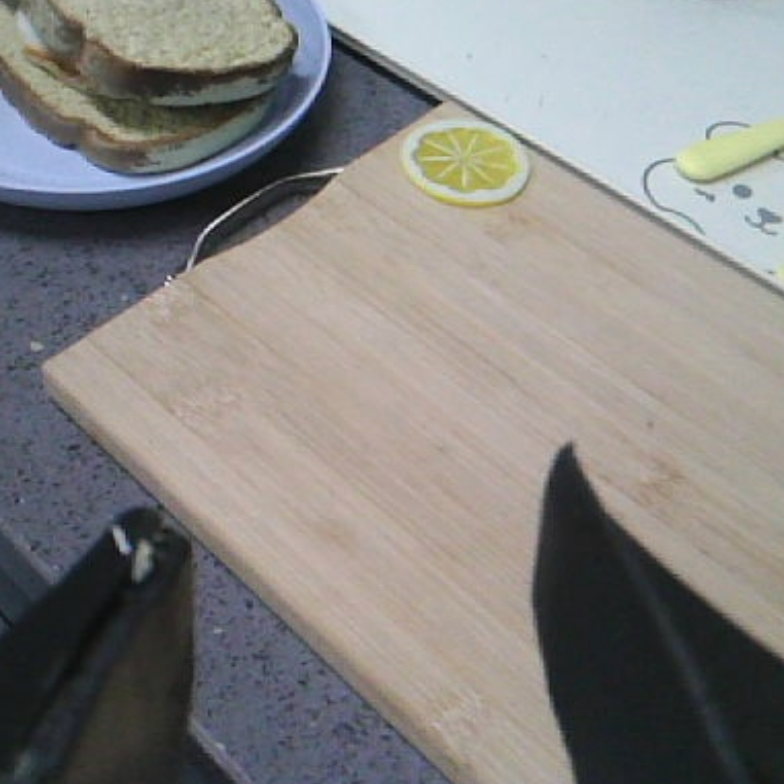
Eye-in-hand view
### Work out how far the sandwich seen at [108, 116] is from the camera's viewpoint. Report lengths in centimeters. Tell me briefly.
44.8 cm or so.

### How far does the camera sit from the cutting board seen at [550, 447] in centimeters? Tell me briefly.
Roughly 35.9 cm.

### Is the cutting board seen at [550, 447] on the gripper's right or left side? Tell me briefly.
right

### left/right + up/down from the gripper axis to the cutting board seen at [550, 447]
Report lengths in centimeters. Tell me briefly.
It's 7.1 cm right and 10.5 cm down.

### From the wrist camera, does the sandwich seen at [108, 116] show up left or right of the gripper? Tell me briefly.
Pretty sure it's left.

